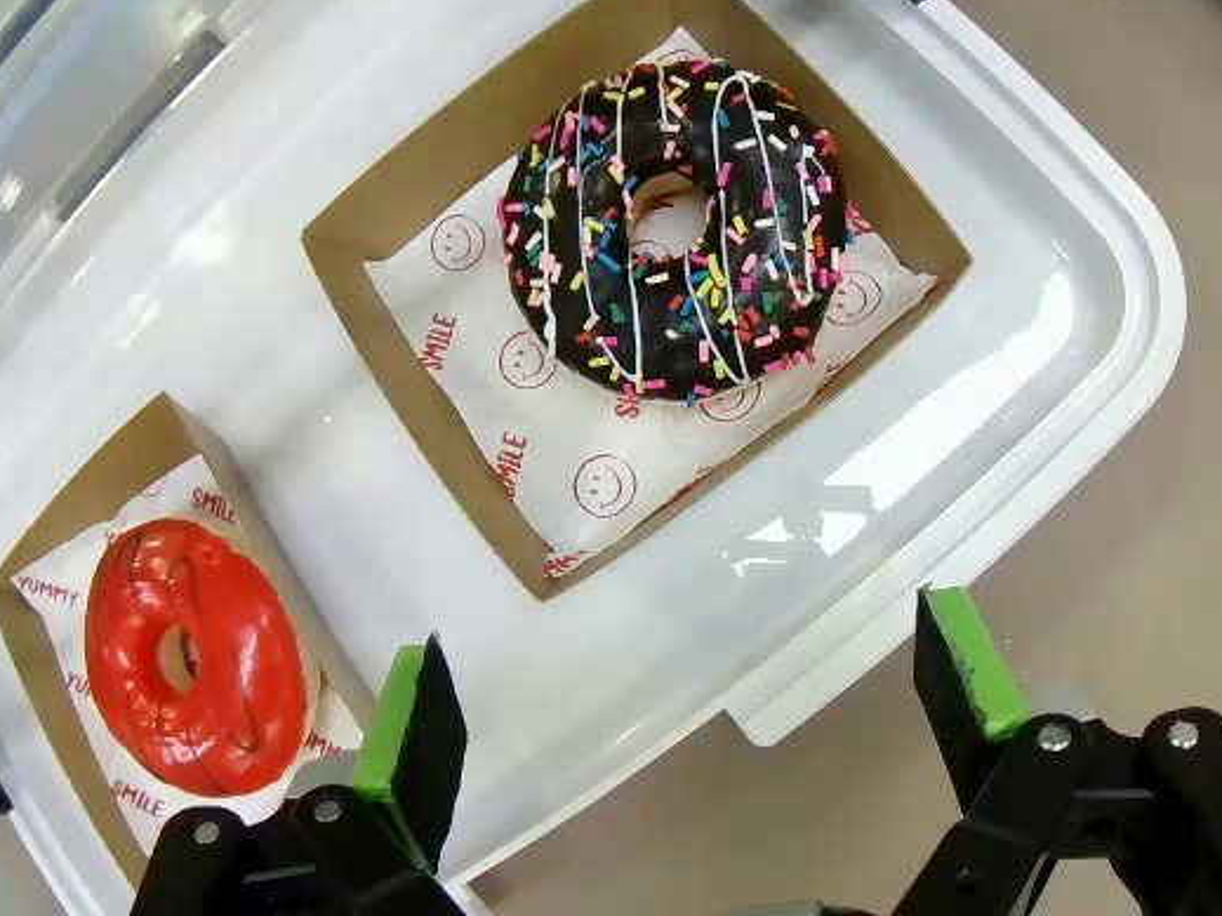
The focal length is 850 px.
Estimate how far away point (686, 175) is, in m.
0.220
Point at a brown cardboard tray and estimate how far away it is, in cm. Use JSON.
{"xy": [611, 31], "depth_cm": 24.5}
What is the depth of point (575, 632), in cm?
23.7
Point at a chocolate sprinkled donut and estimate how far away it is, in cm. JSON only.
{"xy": [693, 326], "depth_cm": 20.9}
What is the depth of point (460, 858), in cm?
22.1
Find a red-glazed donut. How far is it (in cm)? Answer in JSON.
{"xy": [196, 667], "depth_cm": 23.6}
